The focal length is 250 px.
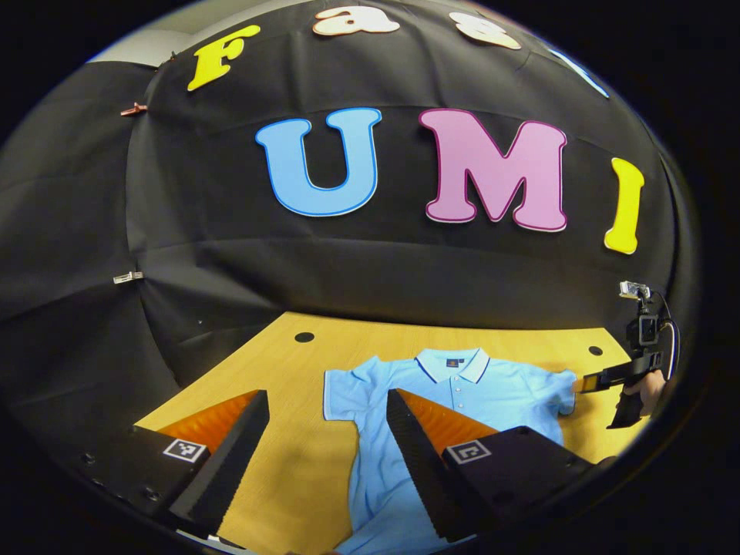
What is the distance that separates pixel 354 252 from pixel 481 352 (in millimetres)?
397

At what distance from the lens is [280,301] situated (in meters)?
0.691

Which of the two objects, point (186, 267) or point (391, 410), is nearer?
point (391, 410)

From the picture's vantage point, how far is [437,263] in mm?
552

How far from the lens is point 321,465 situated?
243 millimetres

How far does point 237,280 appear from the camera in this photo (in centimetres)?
65.1

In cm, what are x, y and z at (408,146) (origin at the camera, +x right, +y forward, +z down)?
(9.2, 44.7, -30.8)

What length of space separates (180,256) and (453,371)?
810 mm

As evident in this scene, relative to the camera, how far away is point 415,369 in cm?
49.1

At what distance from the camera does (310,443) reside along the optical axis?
28.2 cm

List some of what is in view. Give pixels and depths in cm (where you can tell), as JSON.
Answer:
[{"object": "wooden table", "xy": [293, 470]}, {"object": "light blue polo shirt", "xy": [455, 389], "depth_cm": 40.8}]

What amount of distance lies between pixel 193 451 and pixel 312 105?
0.654 meters

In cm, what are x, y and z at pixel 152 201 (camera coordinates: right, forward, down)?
(-64.5, 49.6, -27.6)

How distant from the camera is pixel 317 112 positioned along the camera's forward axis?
438 millimetres

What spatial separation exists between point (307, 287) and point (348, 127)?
0.464 m

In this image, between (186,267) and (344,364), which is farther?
(186,267)

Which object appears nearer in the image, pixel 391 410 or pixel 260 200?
pixel 391 410

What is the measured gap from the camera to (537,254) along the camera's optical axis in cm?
47.8
